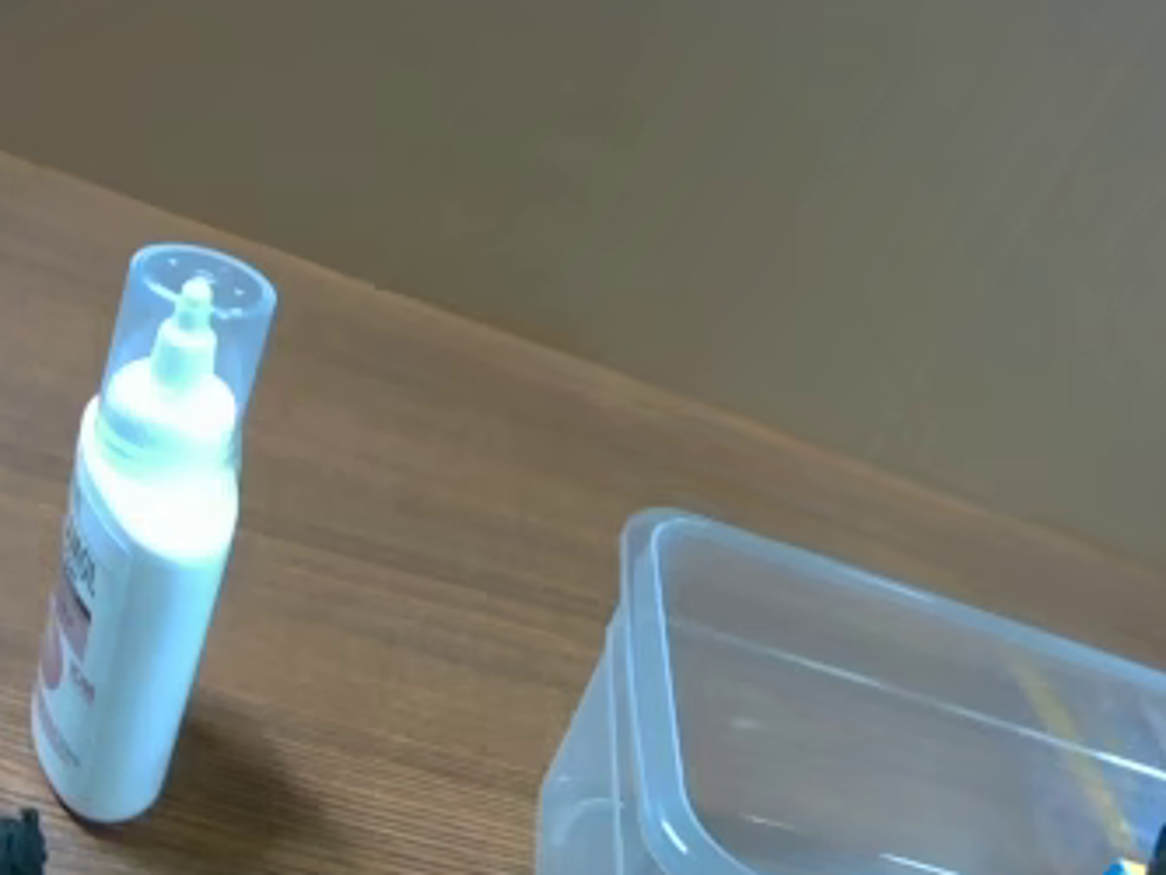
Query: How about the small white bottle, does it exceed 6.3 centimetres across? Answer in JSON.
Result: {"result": false}
